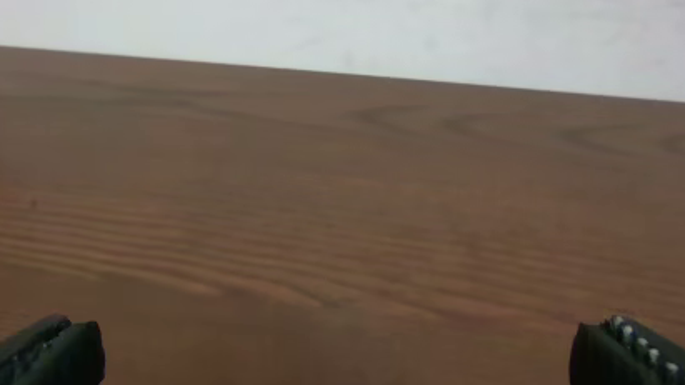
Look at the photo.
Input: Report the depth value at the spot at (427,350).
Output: 0.307 metres
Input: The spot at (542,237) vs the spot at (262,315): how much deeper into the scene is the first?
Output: 0.070 metres
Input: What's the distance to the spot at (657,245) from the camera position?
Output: 0.389 metres
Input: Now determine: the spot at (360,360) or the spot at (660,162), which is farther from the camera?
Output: the spot at (660,162)
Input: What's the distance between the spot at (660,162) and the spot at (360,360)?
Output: 0.354 metres
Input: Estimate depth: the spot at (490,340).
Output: 0.314 metres
